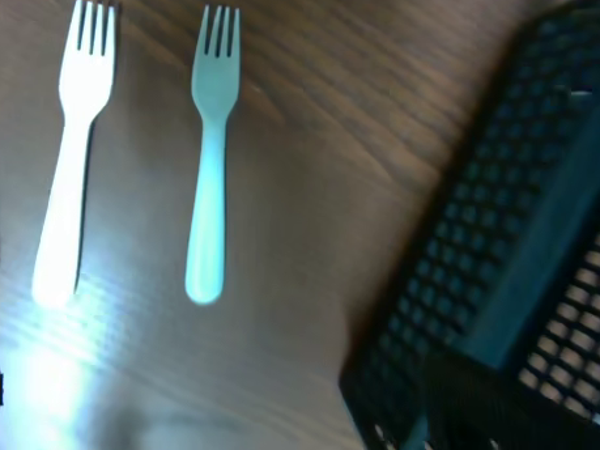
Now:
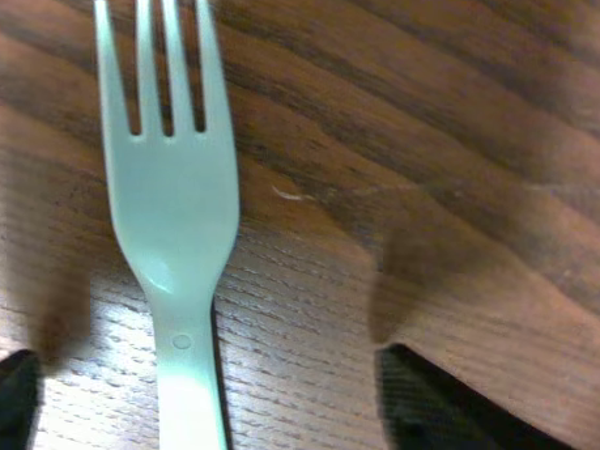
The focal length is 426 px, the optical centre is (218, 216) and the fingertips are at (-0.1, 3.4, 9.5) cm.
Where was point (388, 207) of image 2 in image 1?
[292, 99]
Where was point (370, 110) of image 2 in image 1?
[288, 61]
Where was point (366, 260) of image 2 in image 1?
[283, 119]
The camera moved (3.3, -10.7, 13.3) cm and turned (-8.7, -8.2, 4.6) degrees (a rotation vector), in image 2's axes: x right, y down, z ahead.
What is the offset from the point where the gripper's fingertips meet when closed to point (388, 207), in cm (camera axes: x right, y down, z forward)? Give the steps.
Match in image 1: (292, 99)
Lens distortion: small
Without the rotation = (292, 99) rotated by (8.7, 8.2, -4.6) degrees = (350, 11)
Parallax in y = 11 - 207 = -196 px
Pixels from centre = 11 - 216 = -205 px
Depth = (focal length * move down - pixels from centre * move ahead) / parallax = (426 * (-10.7) - (-205) * 13.3) / (-196) = (-4558.2 - (-2726.5)) / (-196) = -1831.7 / (-196) = 9.3 cm
Right of the camera = (x - centre x) * depth / focal length = (388 - 218) * 9.3 / 426 = 3.7 cm
Down from the camera = (y - centre y) * depth / focal length = (207 - 216) * 9.3 / 426 = -0.2 cm
From the fingertips = (right, down, depth) - fingertips = (3.7, -0.2, 9.3) - (-0.1, 3.4, 9.5) = (3.8, -3.6, -0.2) cm
Between the fingers? no
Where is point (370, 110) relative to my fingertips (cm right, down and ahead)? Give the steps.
Match in image 1: (288, 61)
Lens distortion: small
Without the rotation = (288, 61) rotated by (8.7, 8.2, -4.6) degrees = (343, -33)
Parallax in y = -33 - 110 = -143 px
Pixels from centre = -33 - 216 = -249 px
Depth = (focal length * move down - pixels from centre * move ahead) / parallax = (426 * (-10.7) - (-249) * 13.3) / (-143) = (-4558.2 - (-3311.7)) / (-143) = -1246.5 / (-143) = 8.7 cm
Right of the camera = (x - centre x) * depth / focal length = (370 - 218) * 8.7 / 426 = 3.1 cm
Down from the camera = (y - centre y) * depth / focal length = (110 - 216) * 8.7 / 426 = -2.2 cm
From the fingertips = (right, down, depth) - fingertips = (3.1, -2.2, 8.7) - (-0.1, 3.4, 9.5) = (3.2, -5.6, -0.8) cm
Between the fingers? no
